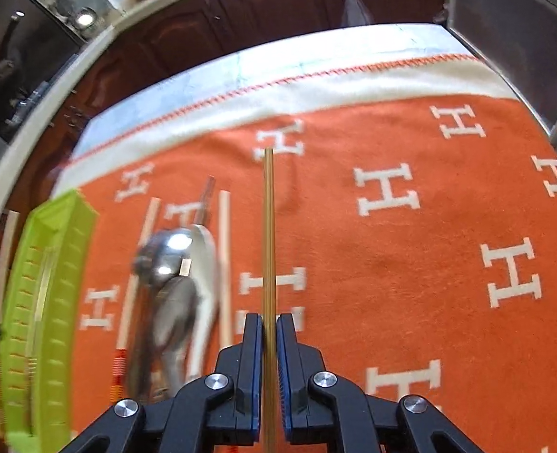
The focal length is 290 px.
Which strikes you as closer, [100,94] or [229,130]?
[229,130]

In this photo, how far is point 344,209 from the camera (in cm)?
21.2

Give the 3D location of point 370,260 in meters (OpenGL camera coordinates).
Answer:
(0.062, -0.022, -0.188)

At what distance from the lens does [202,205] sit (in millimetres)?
254

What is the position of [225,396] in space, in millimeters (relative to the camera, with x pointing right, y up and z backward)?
(-14, -46, -70)

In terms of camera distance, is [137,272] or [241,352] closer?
[241,352]

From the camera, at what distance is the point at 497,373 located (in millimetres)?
125

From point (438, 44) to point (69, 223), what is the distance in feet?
1.675

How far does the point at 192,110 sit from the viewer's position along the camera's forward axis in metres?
0.344

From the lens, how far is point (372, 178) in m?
0.219

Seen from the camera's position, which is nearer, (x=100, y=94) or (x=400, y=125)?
(x=400, y=125)

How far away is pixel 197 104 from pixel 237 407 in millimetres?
364

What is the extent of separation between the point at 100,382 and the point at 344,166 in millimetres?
282

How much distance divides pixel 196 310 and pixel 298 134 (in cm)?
17.8

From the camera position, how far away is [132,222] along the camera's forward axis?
27.5cm

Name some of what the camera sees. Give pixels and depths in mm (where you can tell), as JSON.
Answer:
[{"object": "darker bamboo chopstick", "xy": [268, 235]}, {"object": "tray", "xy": [59, 268], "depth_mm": 227}, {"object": "blanket", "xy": [420, 283], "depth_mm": 170}]

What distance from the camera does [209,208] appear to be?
0.250 meters

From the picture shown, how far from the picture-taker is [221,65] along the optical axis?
1.324 feet
